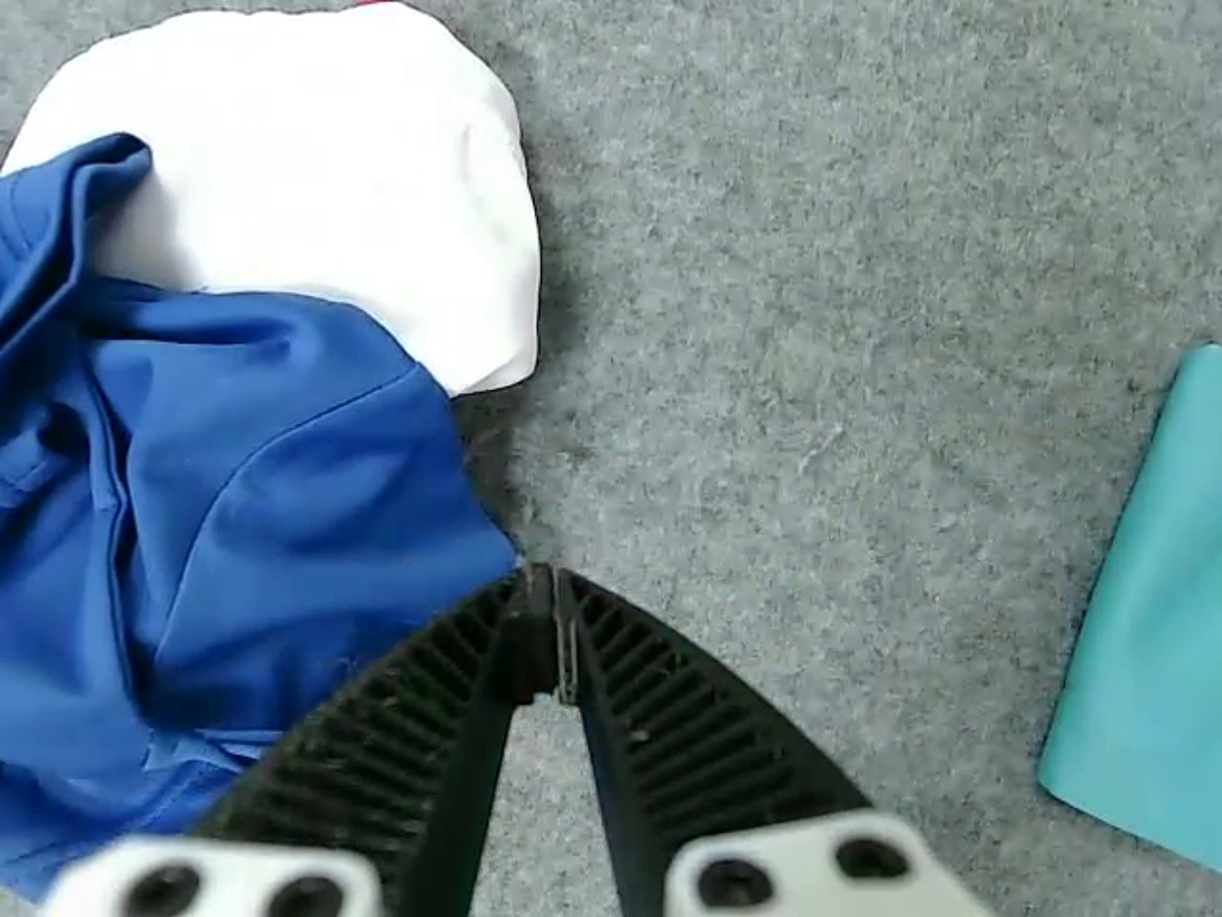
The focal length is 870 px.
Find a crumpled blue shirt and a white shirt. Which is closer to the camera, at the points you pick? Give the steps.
Crumpled blue shirt: pixel (249, 497), depth ~ 20.6 cm
White shirt: pixel (327, 172), depth ~ 22.8 cm
Depths: 20.6 < 22.8
Closer to the camera: crumpled blue shirt
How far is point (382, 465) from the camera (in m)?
0.223
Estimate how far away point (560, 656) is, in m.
0.122
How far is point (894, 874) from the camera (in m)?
0.074
